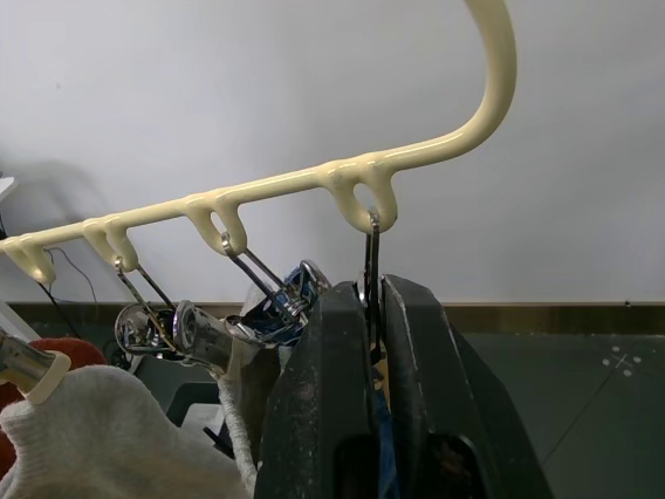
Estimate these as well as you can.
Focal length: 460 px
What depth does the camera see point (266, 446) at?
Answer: About 0.064 m.
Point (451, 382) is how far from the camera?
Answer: About 0.067 m.
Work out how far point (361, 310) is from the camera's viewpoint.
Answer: About 0.083 m.
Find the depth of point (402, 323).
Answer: About 0.079 m.
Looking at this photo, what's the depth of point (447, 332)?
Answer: About 0.076 m.
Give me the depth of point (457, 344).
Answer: About 0.074 m.
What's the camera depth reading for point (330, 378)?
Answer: About 0.067 m.
